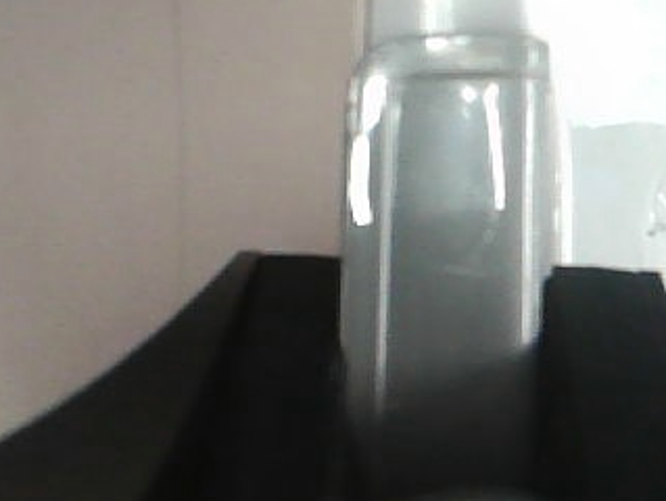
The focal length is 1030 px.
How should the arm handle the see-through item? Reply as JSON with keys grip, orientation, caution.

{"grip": "gentle but firm, on the sides of the body", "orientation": "keep upright", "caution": "avoid squeezing hard and move slowly in case it holds liquid"}

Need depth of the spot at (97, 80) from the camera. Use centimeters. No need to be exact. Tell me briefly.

Roughly 16 cm.

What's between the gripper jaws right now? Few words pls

A clear, bottle-like container

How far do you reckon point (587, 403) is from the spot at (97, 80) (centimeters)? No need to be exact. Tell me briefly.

About 10 cm.

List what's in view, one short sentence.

Two black gripper jaws, a clear container with a white top, a pale pinkish-beige surface and a bright white area on the right.

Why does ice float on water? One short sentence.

Ice is less dense than liquid water because its molecules are spaced further apart in the crystal structure.

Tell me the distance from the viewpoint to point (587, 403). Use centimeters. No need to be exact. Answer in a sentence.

It's 9 cm away.

